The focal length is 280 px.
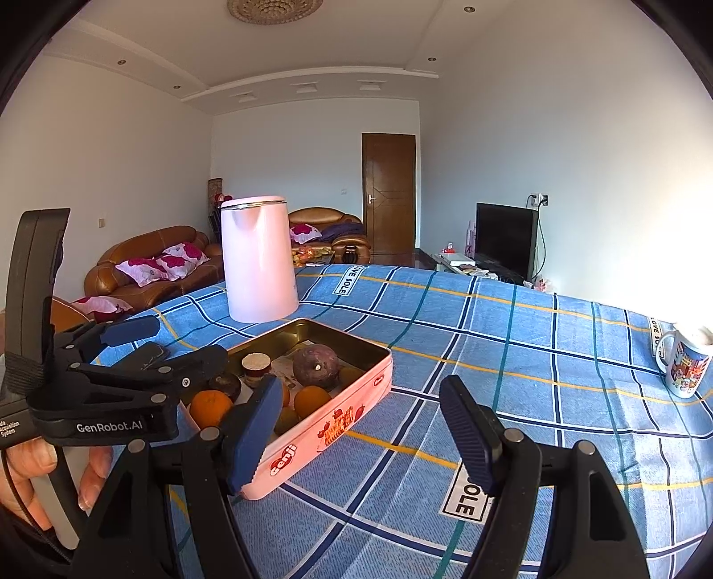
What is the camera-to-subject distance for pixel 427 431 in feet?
0.761

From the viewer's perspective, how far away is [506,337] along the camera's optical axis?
37.2 cm

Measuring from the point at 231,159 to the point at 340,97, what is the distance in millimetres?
2063

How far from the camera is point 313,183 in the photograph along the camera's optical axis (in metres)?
4.030

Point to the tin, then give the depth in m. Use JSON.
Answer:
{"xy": [330, 428], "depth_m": 0.216}

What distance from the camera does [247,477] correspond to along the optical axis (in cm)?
6.9

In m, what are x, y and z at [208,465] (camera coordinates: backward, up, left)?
(-0.060, -0.046, 0.043)

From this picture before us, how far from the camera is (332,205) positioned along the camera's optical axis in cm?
419.2

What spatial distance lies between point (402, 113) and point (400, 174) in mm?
1107

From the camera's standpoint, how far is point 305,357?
0.278 metres

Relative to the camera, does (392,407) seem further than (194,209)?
No

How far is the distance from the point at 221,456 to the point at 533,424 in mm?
278

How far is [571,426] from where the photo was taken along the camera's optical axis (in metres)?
0.202

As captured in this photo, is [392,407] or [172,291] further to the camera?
[172,291]

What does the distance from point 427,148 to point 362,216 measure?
60.95 inches

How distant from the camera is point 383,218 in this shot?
4375mm

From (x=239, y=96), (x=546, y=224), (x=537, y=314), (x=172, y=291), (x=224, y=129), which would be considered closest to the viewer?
(x=537, y=314)

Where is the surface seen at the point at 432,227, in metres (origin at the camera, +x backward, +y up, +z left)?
(-3.826, 1.165, -1.072)
